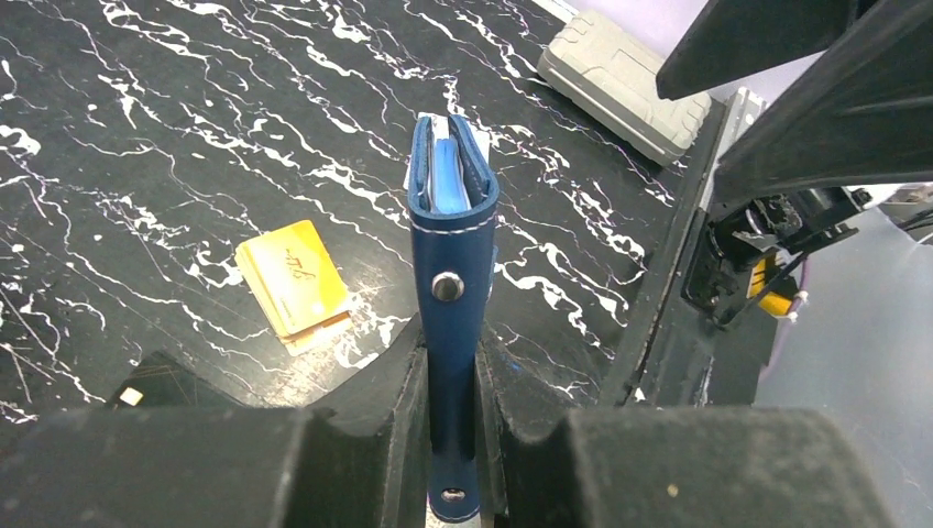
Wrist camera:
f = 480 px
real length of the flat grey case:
199 millimeters.
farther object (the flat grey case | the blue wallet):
The flat grey case.
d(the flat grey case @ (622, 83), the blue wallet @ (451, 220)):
532 millimeters.
